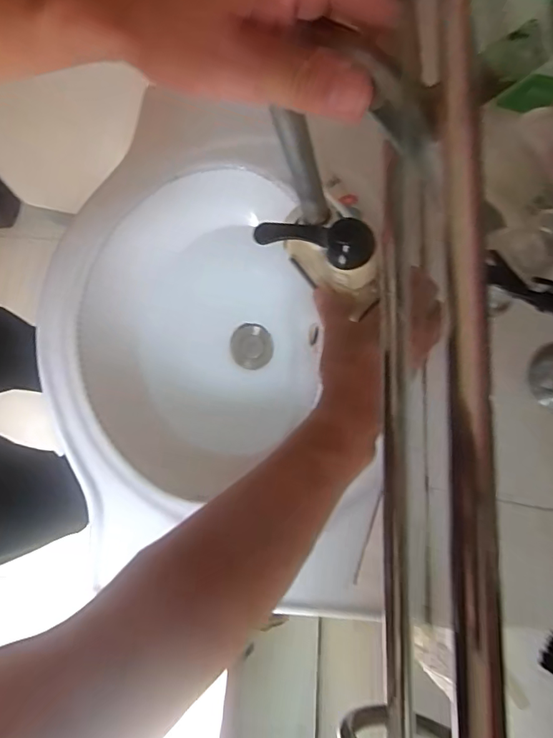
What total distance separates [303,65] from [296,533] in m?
0.257

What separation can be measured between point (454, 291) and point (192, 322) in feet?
1.826

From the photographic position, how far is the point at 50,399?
53.7 cm

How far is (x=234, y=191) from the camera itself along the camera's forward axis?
2.043 ft

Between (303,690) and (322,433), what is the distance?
1.264 m

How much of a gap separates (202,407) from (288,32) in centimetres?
50.0

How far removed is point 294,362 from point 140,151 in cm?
33.7

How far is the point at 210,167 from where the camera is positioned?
60.7cm

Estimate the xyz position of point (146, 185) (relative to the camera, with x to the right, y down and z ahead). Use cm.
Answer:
(-16.6, -23.5, 61.1)

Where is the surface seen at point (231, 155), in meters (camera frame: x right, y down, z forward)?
(-0.056, -0.268, 0.601)

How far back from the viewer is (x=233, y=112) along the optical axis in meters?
0.587

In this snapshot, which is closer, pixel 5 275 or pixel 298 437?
pixel 298 437

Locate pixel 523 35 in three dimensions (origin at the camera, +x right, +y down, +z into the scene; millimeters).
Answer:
(94, -127, 186)

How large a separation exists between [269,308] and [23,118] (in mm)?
661

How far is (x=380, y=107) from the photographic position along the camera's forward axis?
7.79 inches

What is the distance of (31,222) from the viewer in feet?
4.444

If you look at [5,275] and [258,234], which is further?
[5,275]

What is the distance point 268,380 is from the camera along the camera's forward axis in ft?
2.213

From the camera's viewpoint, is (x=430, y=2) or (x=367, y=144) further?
(x=367, y=144)

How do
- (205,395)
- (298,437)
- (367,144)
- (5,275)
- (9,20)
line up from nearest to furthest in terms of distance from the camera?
(9,20) → (298,437) → (367,144) → (205,395) → (5,275)

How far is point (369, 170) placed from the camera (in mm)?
586

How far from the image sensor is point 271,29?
19.9cm

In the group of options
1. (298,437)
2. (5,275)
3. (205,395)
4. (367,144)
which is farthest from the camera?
(5,275)
